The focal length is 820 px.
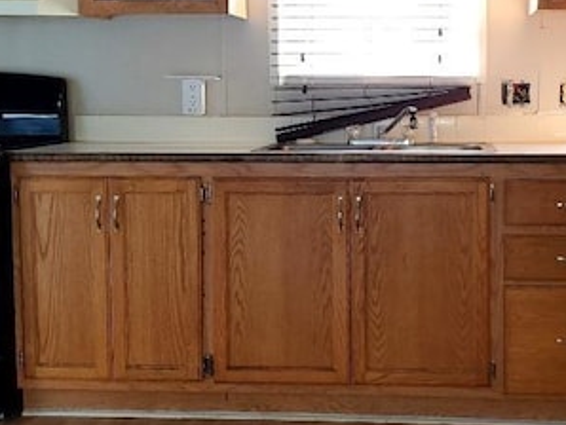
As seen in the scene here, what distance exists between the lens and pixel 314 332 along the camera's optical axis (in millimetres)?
2821

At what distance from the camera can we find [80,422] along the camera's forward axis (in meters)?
3.00

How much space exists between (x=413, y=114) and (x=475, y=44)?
385 mm

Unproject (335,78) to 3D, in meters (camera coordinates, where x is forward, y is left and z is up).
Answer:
(3.30, -0.21, 0.55)

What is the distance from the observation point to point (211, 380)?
115 inches

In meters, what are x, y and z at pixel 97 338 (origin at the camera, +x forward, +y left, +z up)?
(2.96, 0.63, -0.43)

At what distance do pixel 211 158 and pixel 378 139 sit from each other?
783 millimetres

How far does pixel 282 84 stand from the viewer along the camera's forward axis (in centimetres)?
334

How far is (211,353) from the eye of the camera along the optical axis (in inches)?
114

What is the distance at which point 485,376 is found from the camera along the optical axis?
274cm

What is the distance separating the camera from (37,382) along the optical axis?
9.89 ft

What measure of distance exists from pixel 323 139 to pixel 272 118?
228 millimetres

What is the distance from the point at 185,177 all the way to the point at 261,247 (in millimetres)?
353

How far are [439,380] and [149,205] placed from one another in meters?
1.16

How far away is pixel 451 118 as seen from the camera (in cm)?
323

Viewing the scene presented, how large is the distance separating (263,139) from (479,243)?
1.08m

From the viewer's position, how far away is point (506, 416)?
9.16 ft

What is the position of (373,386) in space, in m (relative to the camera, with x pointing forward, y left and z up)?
(2.81, -0.31, -0.59)
